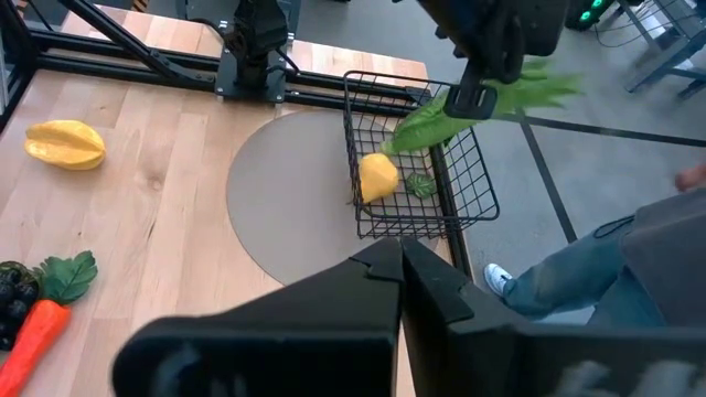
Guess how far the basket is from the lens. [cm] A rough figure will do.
71
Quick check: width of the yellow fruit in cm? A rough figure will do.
6
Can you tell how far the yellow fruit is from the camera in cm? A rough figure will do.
59
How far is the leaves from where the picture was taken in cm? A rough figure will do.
41
